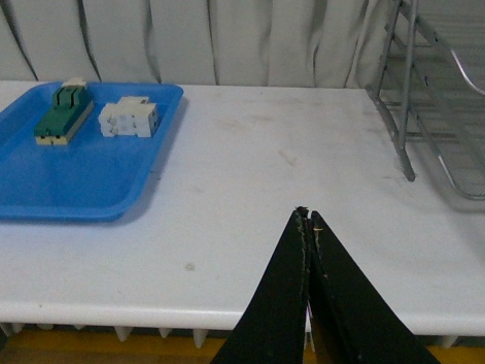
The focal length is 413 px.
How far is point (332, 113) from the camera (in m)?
0.694
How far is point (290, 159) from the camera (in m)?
0.579
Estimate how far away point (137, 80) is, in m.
0.760
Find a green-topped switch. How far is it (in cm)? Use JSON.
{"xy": [63, 112], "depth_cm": 61.7}
